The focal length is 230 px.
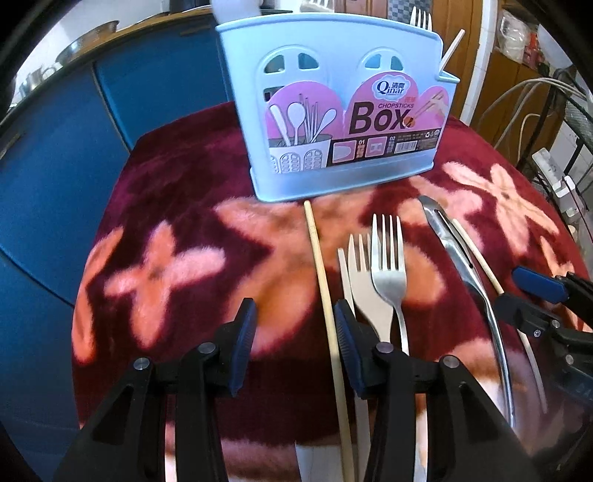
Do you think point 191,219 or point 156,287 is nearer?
point 156,287

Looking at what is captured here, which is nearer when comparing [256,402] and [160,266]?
[256,402]

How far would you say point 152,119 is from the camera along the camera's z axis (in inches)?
17.59

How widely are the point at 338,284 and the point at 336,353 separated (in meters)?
0.042

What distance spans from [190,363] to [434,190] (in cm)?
22.0

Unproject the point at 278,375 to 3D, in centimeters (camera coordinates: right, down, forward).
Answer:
(-0.9, 6.6, 10.3)

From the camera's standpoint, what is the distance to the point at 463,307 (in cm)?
11.3

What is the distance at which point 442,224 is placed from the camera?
151 mm

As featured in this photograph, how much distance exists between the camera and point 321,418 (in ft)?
0.293

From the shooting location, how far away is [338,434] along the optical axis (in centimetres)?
8.4

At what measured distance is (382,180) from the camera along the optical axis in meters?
0.188

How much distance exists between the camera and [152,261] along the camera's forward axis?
150 millimetres

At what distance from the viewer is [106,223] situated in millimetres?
186

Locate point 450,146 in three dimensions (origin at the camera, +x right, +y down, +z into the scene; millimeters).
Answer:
(203, -132, 228)

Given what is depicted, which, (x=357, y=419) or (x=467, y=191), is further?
(x=467, y=191)

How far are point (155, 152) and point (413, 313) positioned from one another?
0.353m

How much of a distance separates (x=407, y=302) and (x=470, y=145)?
0.287 m

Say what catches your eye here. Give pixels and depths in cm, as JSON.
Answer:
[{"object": "pale fork", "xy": [361, 274], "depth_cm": 13.1}, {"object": "blue utensil box", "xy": [340, 111], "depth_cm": 12.5}, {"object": "steel fork", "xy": [387, 267], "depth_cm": 13.2}, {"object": "red flowered cloth", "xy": [166, 208], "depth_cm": 18.6}]
